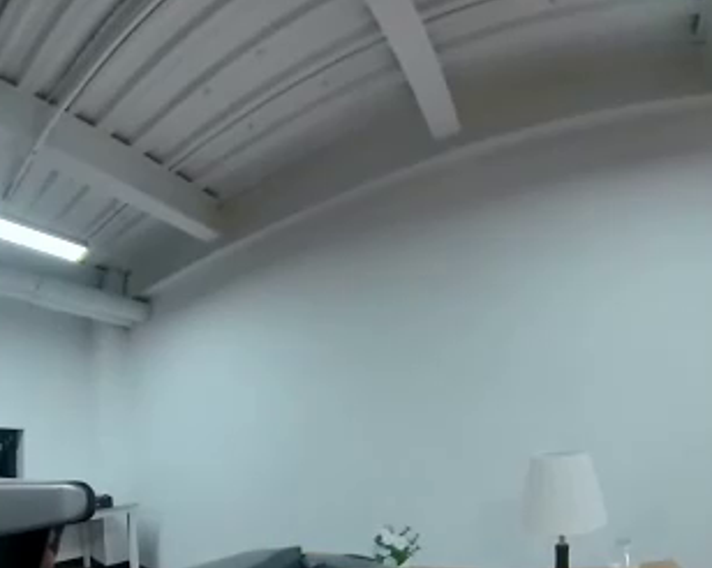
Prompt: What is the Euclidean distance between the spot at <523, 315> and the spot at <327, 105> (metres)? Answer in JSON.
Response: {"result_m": 1.21}

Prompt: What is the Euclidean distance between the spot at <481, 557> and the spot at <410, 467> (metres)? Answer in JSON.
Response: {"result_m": 0.42}

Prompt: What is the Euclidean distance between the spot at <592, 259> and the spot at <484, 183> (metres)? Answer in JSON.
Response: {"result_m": 0.51}

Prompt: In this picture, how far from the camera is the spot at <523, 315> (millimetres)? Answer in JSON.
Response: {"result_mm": 1209}

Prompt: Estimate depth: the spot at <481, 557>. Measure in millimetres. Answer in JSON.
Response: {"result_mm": 976}

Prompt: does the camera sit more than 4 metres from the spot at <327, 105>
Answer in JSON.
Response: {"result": false}

